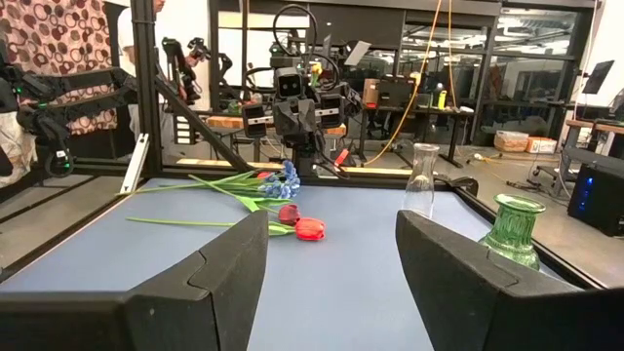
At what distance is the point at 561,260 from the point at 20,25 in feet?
12.700

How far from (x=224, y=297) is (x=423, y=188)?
58.1 cm

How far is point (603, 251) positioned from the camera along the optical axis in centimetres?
224.1

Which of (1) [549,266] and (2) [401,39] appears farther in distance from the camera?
(2) [401,39]

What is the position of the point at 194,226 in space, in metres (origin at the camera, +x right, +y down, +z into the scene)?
(-0.193, 0.091, 0.527)

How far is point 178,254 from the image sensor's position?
0.441m

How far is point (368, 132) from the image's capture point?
184.02 inches

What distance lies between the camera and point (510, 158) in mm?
4698

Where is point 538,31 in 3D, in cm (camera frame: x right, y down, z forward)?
(313.9, -192.2, 428.7)

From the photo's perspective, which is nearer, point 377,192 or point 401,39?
point 377,192

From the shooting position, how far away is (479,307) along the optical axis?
66mm

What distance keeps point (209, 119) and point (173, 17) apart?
75.31 inches

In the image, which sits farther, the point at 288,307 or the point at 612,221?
the point at 612,221

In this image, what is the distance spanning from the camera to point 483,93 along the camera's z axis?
4.525 m

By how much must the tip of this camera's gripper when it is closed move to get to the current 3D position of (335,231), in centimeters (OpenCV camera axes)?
(3.4, 8.3, 43.2)

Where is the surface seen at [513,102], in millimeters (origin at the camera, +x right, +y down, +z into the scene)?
(2961, -1004, 4563)

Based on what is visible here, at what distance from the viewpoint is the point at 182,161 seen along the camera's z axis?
0.833m

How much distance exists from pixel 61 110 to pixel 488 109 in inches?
202.86

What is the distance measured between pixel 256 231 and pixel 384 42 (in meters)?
4.599

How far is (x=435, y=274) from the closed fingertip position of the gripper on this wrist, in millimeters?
36

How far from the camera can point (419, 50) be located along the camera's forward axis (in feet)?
13.975

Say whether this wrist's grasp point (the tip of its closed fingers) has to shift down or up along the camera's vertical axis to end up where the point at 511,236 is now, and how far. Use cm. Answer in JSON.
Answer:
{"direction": "down", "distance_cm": 5.2}

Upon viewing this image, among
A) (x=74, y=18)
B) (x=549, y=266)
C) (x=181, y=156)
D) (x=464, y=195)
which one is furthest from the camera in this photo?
(x=74, y=18)

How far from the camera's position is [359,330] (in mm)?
328

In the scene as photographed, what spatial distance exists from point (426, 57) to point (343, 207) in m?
4.228

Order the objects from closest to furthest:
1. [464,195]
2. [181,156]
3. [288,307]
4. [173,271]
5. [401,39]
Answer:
[173,271], [288,307], [464,195], [181,156], [401,39]

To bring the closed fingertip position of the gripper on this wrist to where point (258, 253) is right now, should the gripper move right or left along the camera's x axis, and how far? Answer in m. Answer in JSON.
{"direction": "left", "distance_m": 0.025}
